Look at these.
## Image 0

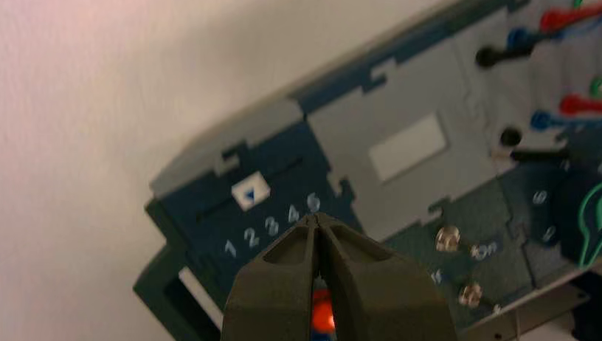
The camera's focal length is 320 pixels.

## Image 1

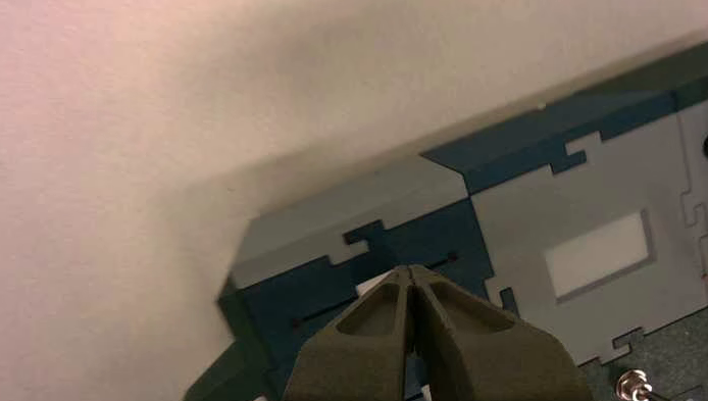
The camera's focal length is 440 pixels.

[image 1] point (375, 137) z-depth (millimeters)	254
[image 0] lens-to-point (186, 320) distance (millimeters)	205
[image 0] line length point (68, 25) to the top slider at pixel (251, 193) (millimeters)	188
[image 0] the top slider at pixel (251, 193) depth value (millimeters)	191
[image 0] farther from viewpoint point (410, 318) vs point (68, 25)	point (68, 25)
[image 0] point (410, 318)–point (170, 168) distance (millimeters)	167
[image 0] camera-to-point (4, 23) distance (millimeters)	222
